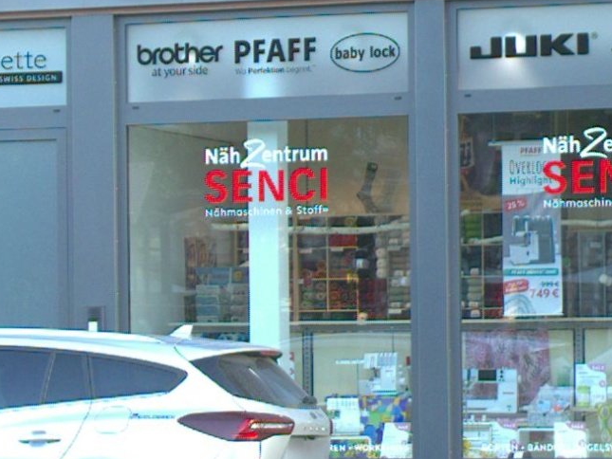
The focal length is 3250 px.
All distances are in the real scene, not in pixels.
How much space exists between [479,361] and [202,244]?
3377 millimetres

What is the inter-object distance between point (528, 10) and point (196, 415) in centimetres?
500

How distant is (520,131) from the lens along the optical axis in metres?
25.1

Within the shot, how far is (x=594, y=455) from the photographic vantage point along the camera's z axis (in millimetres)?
21796

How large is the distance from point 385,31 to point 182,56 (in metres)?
1.47

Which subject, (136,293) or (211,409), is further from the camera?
(136,293)

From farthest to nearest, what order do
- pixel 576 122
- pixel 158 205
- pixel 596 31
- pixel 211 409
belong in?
pixel 576 122 → pixel 158 205 → pixel 596 31 → pixel 211 409

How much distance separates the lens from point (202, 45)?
74.4 ft

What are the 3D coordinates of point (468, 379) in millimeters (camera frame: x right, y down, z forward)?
(1090, 1005, 21797)

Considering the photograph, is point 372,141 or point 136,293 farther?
point 372,141

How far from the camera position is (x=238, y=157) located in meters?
22.4

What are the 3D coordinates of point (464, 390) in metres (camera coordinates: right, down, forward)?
(1.06, 1.07, 21.82)

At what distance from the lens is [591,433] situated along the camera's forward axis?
21.9 meters

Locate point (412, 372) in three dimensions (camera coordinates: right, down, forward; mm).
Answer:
(755, 1004, 23021)

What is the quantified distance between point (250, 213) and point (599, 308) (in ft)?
9.56

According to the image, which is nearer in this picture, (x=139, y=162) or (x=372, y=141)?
(x=139, y=162)

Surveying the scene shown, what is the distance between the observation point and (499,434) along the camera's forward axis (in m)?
22.0

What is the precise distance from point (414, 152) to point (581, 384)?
10.8 feet

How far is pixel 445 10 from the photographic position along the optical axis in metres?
21.8

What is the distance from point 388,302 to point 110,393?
7.59 m

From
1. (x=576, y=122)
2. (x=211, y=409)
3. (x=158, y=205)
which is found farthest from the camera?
(x=576, y=122)

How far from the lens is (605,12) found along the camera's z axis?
71.0 ft

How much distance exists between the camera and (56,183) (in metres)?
22.8
